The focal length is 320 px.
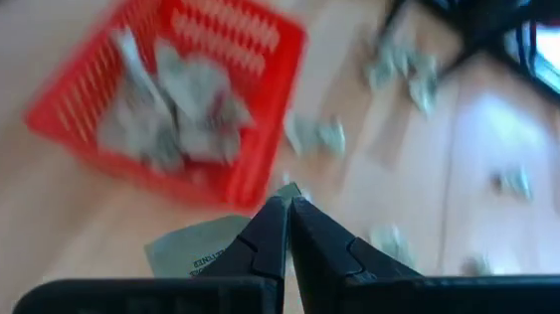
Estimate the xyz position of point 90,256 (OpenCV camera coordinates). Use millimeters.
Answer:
(-102, 54, 167)

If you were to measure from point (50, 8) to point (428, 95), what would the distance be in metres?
0.350

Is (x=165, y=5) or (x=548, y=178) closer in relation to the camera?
(x=165, y=5)

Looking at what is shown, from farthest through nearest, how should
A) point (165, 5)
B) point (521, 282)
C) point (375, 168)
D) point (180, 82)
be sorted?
1. point (375, 168)
2. point (165, 5)
3. point (180, 82)
4. point (521, 282)

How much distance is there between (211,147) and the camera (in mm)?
208

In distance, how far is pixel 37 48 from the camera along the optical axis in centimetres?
20.3

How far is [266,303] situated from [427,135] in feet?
1.086

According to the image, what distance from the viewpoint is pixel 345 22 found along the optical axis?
35.6cm

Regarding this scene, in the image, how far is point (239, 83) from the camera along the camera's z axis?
0.255 meters

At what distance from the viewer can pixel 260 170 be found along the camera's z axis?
17.5 cm

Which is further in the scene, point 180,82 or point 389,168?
point 389,168

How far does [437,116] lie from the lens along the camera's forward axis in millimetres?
349

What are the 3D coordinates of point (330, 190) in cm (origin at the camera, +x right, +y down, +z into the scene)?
(3.8, 2.6, 25.1)

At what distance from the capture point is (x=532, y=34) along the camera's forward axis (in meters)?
0.442

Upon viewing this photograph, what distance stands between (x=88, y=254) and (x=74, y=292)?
0.162m

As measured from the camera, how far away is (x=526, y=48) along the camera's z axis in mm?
444

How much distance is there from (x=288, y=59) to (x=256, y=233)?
0.587ft

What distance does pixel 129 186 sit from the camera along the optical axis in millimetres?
191

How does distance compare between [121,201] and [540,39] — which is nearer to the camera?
[121,201]

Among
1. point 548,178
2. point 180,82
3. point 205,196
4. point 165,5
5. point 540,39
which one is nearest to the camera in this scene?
point 205,196

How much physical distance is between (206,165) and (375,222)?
0.137 meters

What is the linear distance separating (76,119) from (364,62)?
27.2 centimetres

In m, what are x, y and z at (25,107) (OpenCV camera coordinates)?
(-0.152, -0.029, 0.185)
